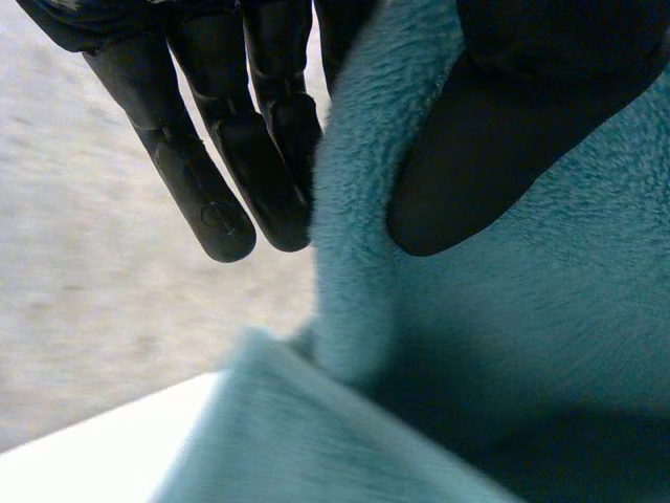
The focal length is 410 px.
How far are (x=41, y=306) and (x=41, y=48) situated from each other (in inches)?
12.84

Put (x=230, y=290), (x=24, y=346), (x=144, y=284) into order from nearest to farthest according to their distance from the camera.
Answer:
(x=24, y=346), (x=144, y=284), (x=230, y=290)

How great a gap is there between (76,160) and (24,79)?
108 mm

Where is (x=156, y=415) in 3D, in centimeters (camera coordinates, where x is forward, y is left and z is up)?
(51.0, 22.4, -20.0)

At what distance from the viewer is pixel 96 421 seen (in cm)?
51.3

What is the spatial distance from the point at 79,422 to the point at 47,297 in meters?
0.159

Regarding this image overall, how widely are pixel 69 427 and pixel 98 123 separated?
15.51 inches

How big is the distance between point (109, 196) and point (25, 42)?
8.09 inches

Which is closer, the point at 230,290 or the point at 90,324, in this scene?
the point at 90,324

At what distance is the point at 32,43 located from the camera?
512 millimetres

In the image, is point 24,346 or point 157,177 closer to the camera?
point 24,346

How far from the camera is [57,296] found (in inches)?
19.66

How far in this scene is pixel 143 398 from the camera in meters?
0.559

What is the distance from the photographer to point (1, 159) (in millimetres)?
475

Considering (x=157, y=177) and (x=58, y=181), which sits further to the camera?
(x=157, y=177)

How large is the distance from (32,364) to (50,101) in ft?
1.070

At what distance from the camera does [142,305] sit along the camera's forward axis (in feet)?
1.878

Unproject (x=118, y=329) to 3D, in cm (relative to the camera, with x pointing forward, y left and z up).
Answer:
(54.6, 29.0, -10.0)

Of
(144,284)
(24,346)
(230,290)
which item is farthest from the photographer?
(230,290)

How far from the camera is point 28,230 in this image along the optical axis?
486 mm

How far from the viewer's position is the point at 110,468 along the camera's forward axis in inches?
14.64

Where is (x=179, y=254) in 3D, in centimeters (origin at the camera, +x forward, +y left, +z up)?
(62.1, 23.7, 0.1)

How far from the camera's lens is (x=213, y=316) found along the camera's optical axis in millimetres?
649
